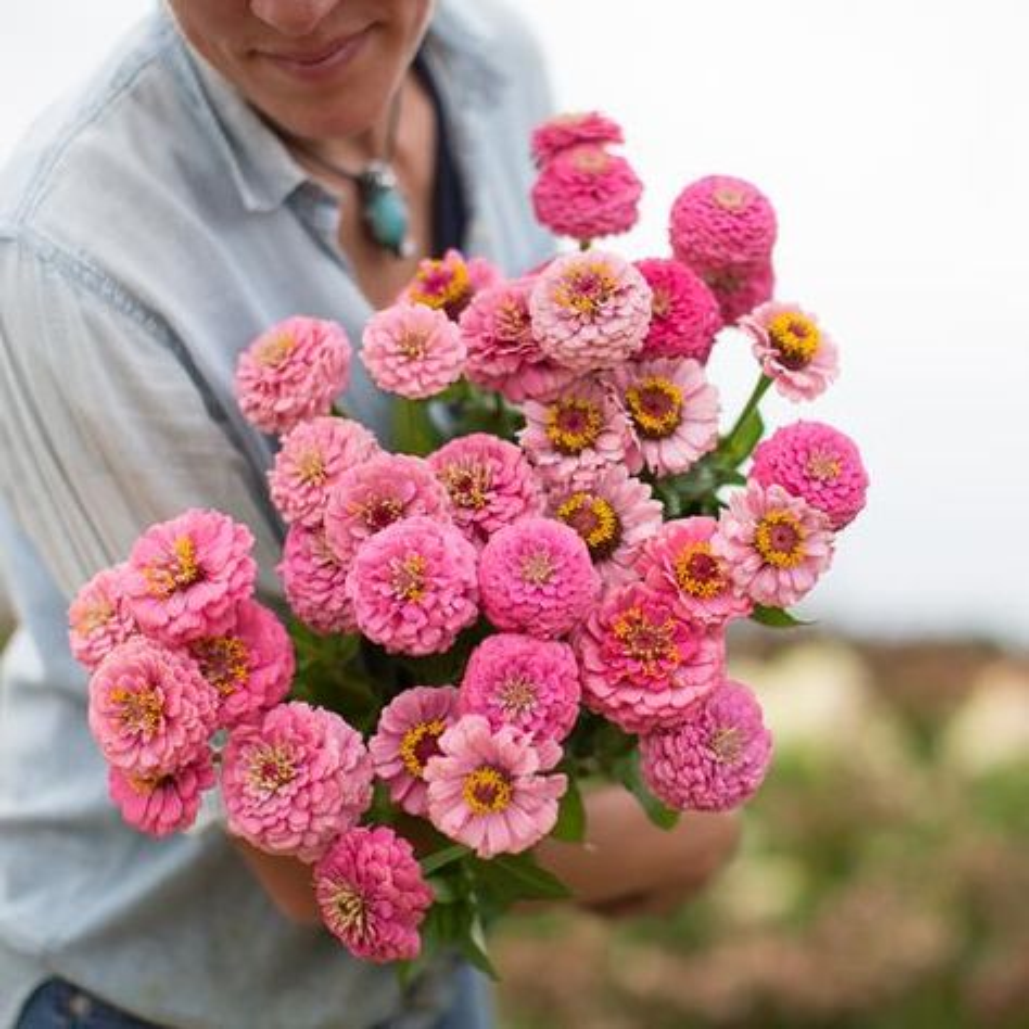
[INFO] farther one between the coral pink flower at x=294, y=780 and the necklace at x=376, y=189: the necklace
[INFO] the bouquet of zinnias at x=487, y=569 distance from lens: 1.36 m
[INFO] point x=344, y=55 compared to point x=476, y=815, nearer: point x=476, y=815
